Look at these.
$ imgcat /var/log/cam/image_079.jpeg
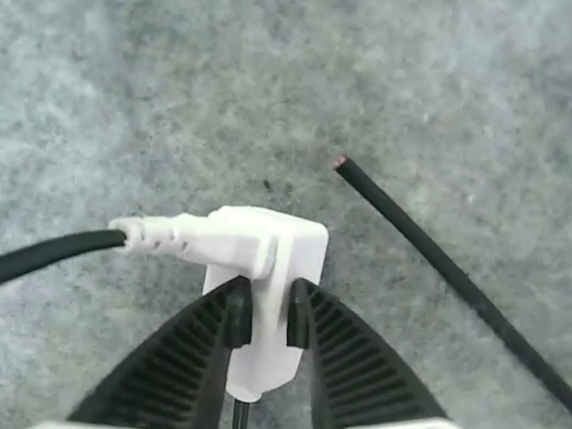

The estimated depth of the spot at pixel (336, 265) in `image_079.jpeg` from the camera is 14cm.
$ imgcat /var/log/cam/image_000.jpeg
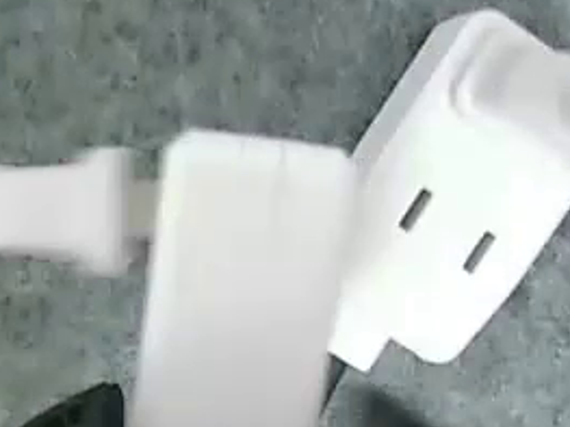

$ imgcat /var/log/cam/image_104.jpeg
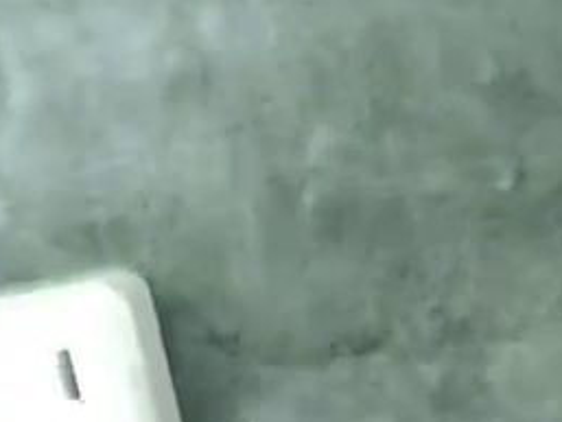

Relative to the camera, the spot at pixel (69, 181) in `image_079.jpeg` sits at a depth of 15cm.
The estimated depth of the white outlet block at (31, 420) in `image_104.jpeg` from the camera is 13cm.
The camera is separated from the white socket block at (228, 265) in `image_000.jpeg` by 13cm.
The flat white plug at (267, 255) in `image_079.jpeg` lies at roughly 12cm from the camera.
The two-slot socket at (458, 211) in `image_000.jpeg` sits 15cm from the camera.
